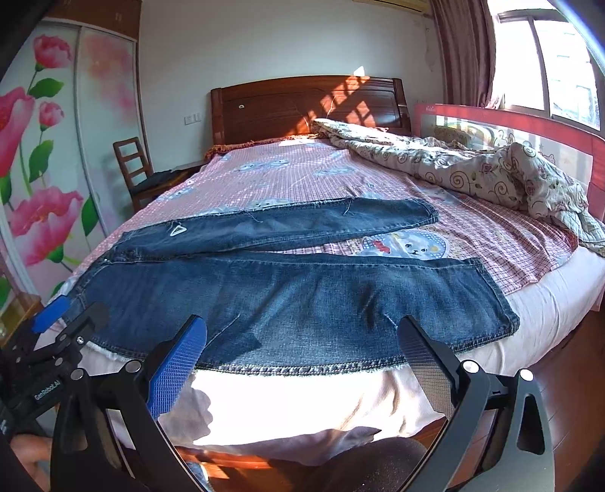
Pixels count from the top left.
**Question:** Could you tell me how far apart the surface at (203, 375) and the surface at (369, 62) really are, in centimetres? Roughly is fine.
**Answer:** It's about 242 cm.

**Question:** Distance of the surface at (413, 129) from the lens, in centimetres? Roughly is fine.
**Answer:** It's roughly 172 cm from the lens.

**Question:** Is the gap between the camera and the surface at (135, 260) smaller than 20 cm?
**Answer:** Nope.

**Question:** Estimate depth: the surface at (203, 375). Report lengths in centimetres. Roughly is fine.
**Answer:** 20 cm from the camera.

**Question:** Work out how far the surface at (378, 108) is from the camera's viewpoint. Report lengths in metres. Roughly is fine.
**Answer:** 1.73 m from the camera.

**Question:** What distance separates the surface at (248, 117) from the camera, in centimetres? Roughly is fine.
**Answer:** It's 170 cm away.

